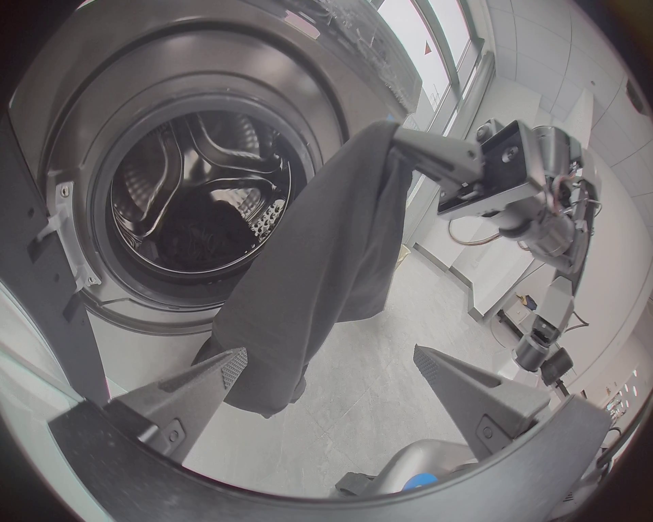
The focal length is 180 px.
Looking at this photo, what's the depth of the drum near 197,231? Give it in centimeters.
About 36.0 cm
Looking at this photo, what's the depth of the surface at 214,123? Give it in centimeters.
About 30.1 cm
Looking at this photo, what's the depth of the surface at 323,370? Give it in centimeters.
About 56.7 cm
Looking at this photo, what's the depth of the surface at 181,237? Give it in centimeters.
About 34.4 cm
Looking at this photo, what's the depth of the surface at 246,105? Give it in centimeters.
About 13.4 cm
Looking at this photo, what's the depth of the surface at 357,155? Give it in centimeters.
About 10.5 cm
